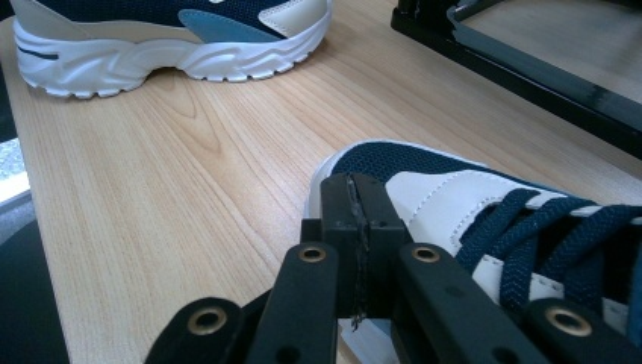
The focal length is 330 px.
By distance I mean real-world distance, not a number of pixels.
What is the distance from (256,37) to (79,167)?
0.138m

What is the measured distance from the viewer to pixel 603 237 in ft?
0.285

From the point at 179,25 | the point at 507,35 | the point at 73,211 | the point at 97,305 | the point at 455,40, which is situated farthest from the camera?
the point at 507,35

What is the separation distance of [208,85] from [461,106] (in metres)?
0.177

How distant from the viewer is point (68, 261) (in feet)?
0.514

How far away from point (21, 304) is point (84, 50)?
0.554 feet

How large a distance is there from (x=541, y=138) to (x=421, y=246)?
0.169m

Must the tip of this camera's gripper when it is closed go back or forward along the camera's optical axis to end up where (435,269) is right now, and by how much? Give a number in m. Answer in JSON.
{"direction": "back", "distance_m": 0.046}

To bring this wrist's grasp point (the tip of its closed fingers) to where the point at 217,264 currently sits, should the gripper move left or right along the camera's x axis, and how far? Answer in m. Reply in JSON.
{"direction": "left", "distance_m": 0.057}

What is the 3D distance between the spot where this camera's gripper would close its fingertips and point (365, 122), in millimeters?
110

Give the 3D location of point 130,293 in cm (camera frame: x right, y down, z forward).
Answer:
(-8.4, 5.0, 14.6)

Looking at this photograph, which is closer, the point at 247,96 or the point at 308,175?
the point at 308,175

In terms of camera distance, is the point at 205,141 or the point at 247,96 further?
the point at 247,96

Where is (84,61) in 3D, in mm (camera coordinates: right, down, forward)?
(-157, -81, 217)

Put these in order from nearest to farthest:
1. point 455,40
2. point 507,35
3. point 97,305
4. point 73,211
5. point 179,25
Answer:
point 97,305
point 73,211
point 179,25
point 455,40
point 507,35

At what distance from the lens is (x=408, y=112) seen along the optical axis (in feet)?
0.701

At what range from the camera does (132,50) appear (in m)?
0.221

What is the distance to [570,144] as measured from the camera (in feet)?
0.629

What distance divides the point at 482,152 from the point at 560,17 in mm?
189

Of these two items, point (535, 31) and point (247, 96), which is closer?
point (247, 96)

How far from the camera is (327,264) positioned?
69 millimetres

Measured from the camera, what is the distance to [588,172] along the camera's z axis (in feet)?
0.589

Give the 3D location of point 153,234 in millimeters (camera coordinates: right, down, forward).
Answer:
(-83, 26, 164)

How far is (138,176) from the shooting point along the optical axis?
7.40 inches

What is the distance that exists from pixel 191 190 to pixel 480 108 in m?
0.187

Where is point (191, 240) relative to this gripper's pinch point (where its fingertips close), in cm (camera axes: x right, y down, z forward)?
(-7.2, 2.0, 4.9)

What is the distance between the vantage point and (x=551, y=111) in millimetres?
208
